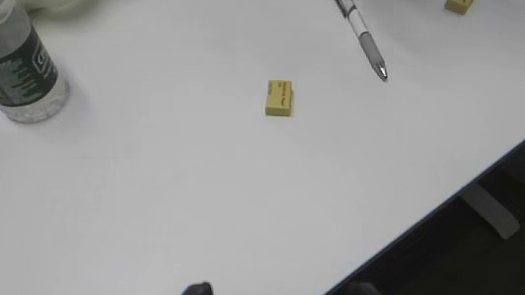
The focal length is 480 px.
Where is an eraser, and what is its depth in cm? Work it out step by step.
Pixel: (280, 99)
Edge pixels: (266, 98), (292, 98)
Size in pixels = 292 - 266 = 26 px
True size ≈ 2.2 cm
Distance from the camera = focal length * true size / size in pixels = 480 * 2.2 / 26 = 40.6 cm
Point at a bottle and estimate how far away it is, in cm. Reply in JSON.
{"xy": [7, 58], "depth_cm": 36.2}
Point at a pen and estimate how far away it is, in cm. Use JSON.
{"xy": [360, 29], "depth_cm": 47.3}
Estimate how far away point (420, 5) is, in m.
0.489
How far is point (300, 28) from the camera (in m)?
0.478
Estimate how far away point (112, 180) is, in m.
0.393
